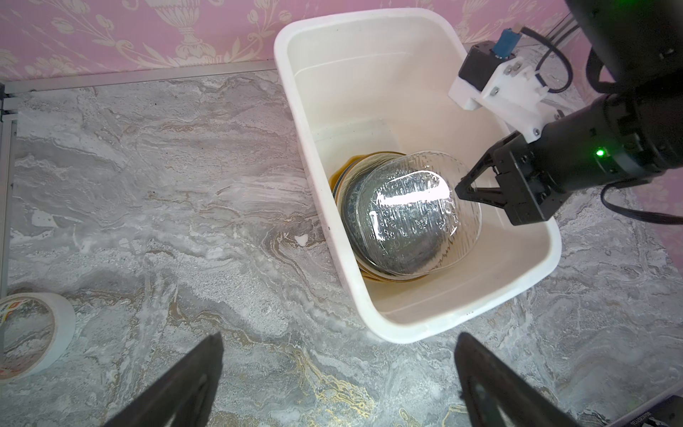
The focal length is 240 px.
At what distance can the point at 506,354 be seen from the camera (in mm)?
388

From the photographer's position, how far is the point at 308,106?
0.373 metres

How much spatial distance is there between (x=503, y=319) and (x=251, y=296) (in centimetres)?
41.2

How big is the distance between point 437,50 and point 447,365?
0.428 metres

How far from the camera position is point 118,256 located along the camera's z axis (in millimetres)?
336

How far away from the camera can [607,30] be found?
0.133 metres

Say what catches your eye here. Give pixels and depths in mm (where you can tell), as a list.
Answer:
- clear glass plate (410,211)
- white plastic bin (295,93): 244 mm
- white tape roll (33,333)

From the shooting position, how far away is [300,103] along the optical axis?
24.2cm

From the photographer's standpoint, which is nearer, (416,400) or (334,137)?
(416,400)

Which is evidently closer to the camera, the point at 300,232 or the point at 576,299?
the point at 300,232

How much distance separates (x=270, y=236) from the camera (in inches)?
14.86

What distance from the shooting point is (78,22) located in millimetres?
350

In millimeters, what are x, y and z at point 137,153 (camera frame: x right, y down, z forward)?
(-318, -82, 379)

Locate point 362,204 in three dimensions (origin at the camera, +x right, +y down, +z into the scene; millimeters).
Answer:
(34, -7, 346)

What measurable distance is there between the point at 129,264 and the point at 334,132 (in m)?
0.365

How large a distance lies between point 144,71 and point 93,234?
27.8 cm

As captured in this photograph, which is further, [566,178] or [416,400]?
[416,400]

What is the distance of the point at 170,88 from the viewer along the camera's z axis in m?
0.415
